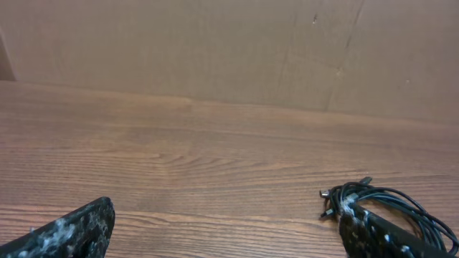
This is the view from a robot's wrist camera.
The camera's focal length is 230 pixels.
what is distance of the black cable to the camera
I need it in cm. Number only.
30.1

